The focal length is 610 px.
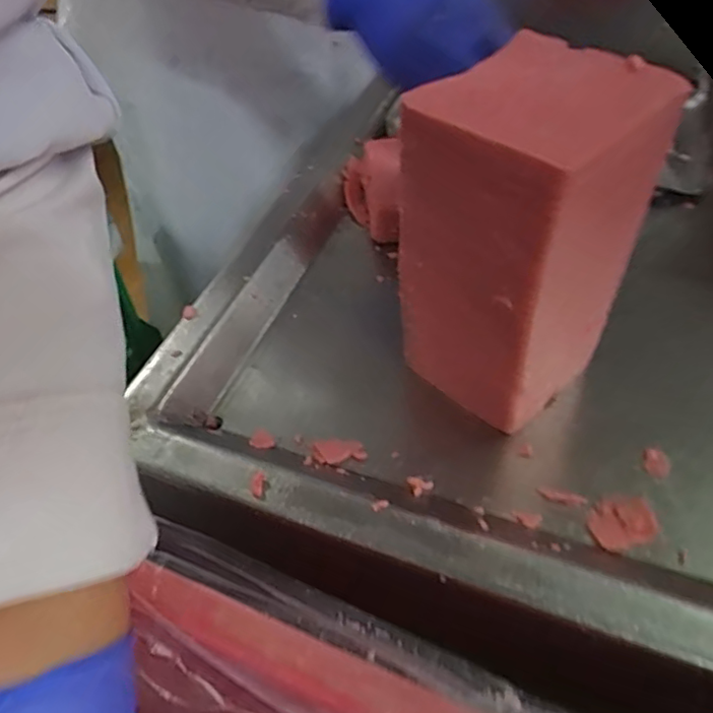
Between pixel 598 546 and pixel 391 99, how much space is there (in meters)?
0.46

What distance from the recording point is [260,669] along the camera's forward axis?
0.21 metres

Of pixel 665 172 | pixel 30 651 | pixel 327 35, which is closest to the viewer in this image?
pixel 30 651

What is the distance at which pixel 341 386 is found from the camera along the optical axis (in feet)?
1.37

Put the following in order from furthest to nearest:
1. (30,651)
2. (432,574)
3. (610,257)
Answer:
(610,257) > (432,574) > (30,651)

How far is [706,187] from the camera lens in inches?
20.55

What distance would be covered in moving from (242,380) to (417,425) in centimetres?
12.1

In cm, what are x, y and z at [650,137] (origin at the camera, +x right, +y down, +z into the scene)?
(12.5, -9.3, 26.0)

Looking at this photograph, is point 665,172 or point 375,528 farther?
point 665,172

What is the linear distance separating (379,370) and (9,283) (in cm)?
27.5

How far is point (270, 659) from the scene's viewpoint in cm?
20.8

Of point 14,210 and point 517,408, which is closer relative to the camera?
point 14,210

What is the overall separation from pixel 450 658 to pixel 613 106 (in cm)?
21.7

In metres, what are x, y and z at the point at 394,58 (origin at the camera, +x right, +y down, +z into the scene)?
(0.026, -0.206, 0.422)

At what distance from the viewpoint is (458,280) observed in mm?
316

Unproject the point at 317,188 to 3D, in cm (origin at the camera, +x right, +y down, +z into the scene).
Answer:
(-3.5, -14.8, 53.9)

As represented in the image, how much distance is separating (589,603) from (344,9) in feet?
1.38

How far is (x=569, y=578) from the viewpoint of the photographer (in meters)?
0.29

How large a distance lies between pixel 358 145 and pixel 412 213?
11.17 inches

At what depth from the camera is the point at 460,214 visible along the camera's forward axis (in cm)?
27.1

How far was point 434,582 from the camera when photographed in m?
0.30

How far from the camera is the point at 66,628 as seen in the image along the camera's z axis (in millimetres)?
171

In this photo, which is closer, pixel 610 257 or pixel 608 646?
pixel 608 646
